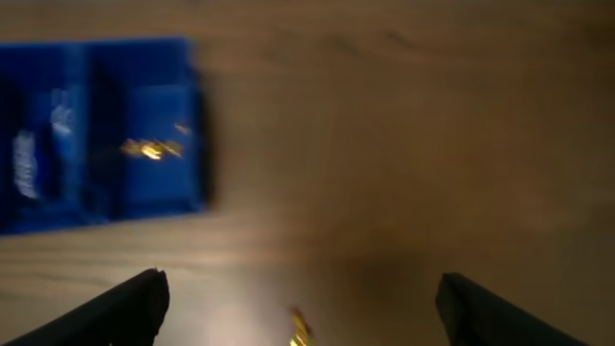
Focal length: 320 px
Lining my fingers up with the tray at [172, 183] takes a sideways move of 15 cm to the left.
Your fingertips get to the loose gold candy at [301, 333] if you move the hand 1 cm to the left, 22 cm down and 13 cm forward.
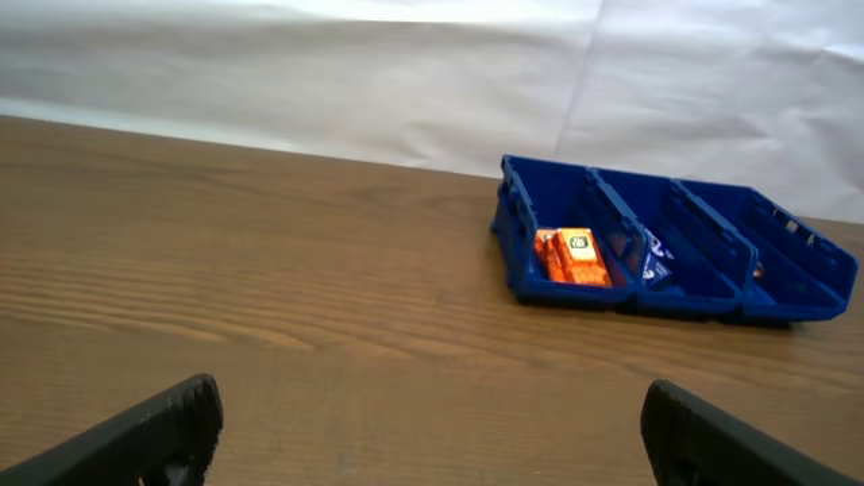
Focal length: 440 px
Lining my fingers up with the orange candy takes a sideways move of 12 cm to the right.
